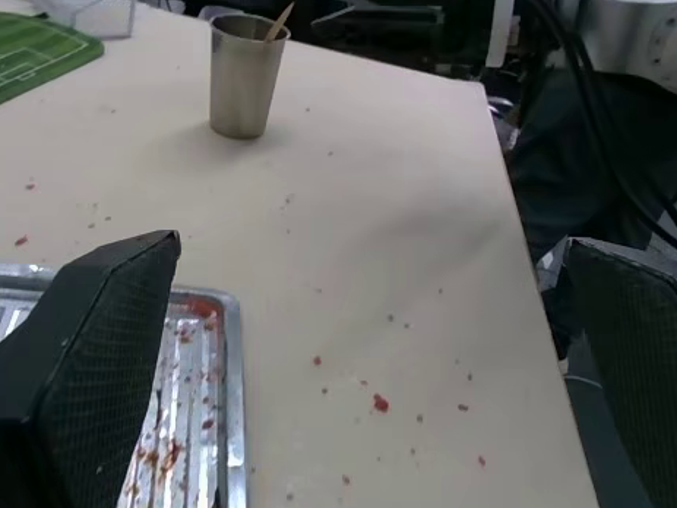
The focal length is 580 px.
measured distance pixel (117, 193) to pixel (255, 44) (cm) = 14.7
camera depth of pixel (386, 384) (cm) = 28.4
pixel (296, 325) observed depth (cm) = 30.1
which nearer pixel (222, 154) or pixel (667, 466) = pixel (667, 466)
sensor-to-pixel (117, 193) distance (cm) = 36.5
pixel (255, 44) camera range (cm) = 41.1
